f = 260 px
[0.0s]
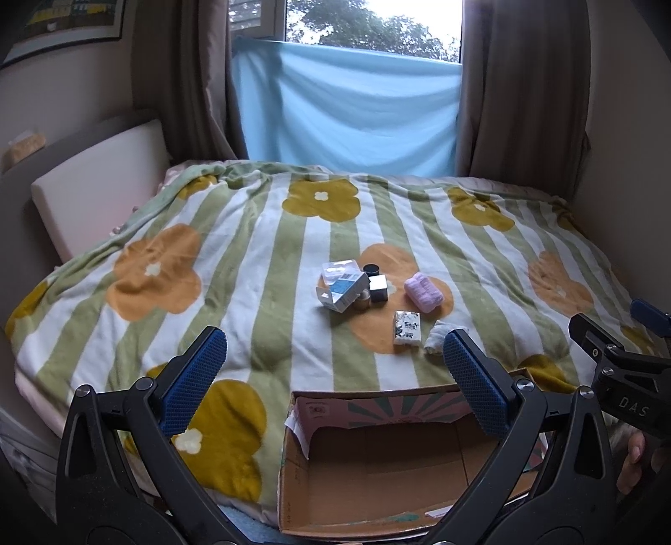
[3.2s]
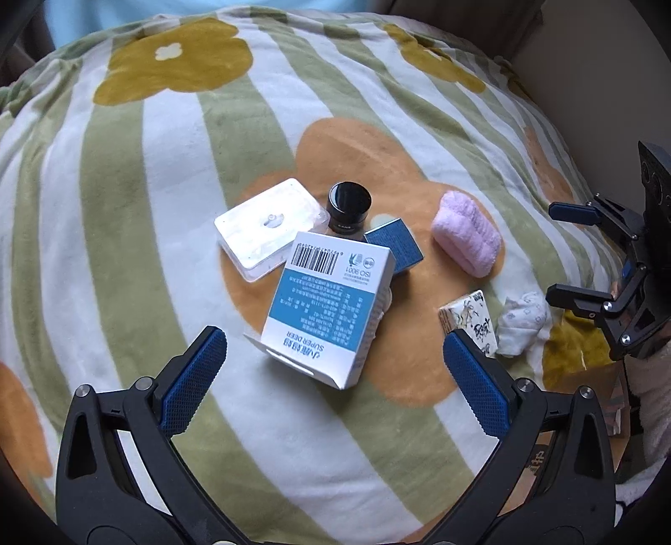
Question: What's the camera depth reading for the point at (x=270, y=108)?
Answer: I'd estimate 0.24 m.

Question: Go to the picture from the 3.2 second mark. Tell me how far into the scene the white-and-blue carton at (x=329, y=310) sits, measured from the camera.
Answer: Depth: 0.14 m.

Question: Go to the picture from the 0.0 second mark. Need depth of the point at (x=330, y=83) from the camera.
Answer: The point at (x=330, y=83) sits about 0.99 m away.

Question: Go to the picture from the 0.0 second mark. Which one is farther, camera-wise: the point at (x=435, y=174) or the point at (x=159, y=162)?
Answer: That would be the point at (x=435, y=174).

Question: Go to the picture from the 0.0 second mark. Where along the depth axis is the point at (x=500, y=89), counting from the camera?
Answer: Maybe 0.76 m.

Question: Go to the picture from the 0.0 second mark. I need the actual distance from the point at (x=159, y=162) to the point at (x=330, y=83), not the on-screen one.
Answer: They're about 0.82 m apart.

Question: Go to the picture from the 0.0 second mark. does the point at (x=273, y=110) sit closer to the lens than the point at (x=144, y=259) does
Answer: Nope.

